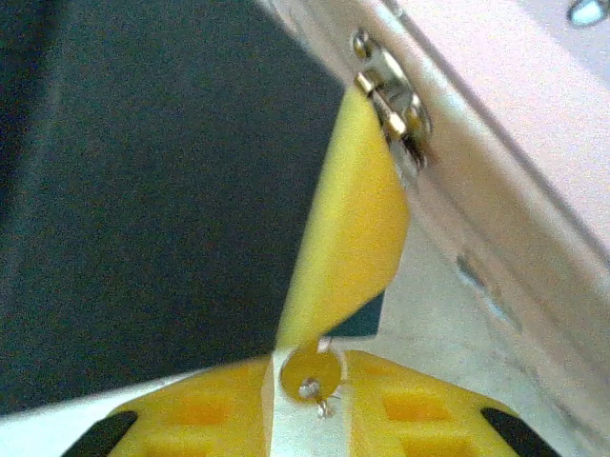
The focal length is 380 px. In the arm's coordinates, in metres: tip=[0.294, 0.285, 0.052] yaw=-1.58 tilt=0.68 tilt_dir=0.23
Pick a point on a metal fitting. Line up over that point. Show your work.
Metal fitting: pixel (391, 96)
Where the gripper would land: (307, 370)
Gap right in the picture ~ 0.022 m
Gap up in the picture ~ 0.050 m
Picture right, in the arm's axes = (cos(yaw), sin(yaw)) = (cos(-1.58), sin(-1.58)) = (-0.009, -1.000)
Picture up, in the arm's axes = (-sin(yaw), cos(yaw)) = (1.000, -0.009)
Move = gap right * picture right + gap up * picture up = 0.022 * (-0.009, -1.000) + 0.050 * (1.000, -0.009) = (0.050, -0.022) m
Target = tip + move = (0.294, 0.285) + (0.050, -0.022) = (0.344, 0.263) m
Length of the move = sqrt(0.050**2 + (-0.022)**2) = 0.055 m
Lined up before moving (within 0.02 m)? 0.055 >= 0.02, so no
